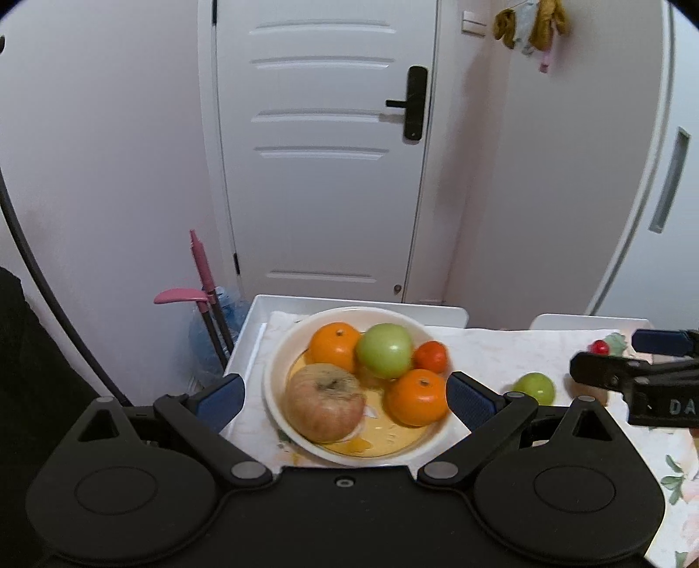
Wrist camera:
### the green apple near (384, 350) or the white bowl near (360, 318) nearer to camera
the green apple

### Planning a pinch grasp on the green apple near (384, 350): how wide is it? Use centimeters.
5.3cm

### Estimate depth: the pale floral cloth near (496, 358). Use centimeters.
38.2cm

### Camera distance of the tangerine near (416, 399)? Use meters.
0.285m

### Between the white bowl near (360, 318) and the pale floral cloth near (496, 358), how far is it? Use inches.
7.2in

